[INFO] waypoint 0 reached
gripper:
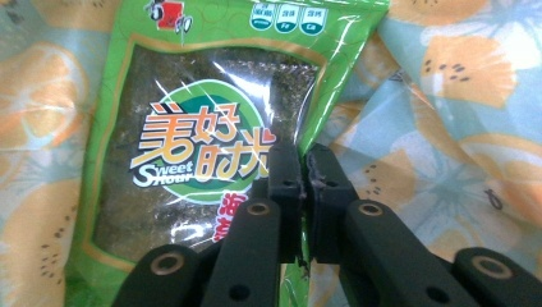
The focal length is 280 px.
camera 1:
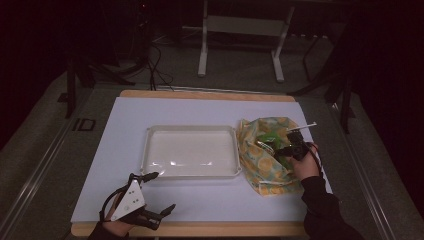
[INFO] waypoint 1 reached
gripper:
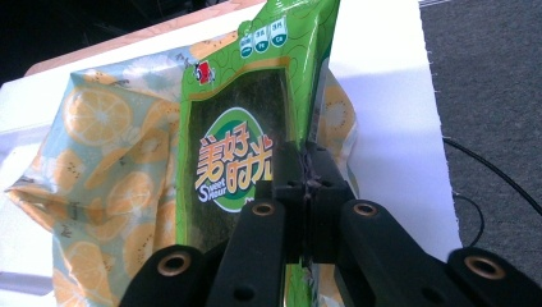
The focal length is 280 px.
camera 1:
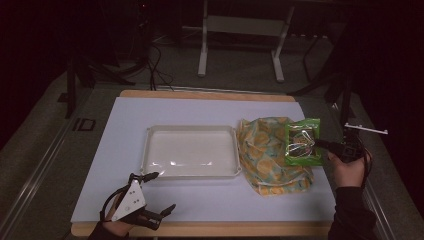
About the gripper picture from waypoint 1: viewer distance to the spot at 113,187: 10.4 in
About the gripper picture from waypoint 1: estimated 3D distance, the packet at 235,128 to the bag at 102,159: 5.7 in
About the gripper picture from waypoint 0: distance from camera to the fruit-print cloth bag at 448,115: 2.9 in
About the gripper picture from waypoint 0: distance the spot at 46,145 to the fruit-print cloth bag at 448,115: 5.3 in
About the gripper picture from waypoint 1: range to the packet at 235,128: 5.7 in
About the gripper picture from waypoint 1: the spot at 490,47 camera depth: 39.4 in
